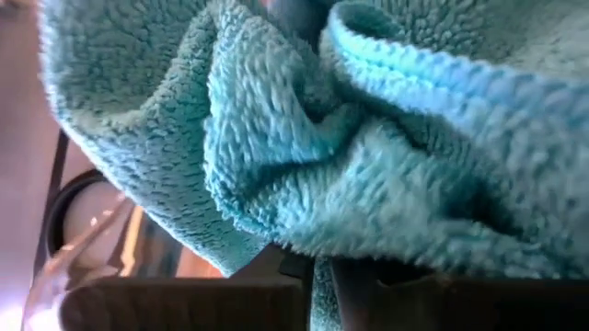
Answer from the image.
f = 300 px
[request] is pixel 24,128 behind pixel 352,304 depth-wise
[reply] Yes
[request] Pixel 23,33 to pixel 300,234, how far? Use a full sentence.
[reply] Pixel 300,234 lies at a distance from pixel 23,33 of about 2.14 metres.
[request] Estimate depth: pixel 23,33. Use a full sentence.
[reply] The image puts pixel 23,33 at a depth of 1.52 metres.
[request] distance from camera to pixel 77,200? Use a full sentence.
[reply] The depth at pixel 77,200 is 1.40 metres.
